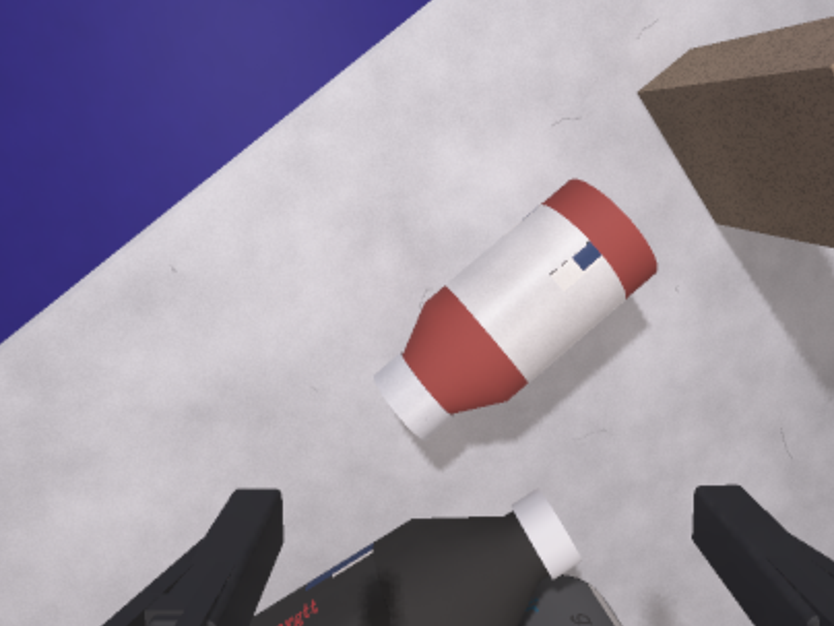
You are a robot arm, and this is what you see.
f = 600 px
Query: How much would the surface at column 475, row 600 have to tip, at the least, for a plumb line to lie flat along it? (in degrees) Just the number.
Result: 52
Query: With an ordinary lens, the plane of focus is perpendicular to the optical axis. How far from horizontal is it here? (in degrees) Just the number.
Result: 20
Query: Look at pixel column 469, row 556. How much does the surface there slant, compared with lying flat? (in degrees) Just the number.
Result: 63
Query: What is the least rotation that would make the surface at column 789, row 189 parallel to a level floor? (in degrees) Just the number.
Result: 90
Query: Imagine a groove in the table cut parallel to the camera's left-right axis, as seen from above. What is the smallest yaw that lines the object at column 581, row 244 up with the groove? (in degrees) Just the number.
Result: 39
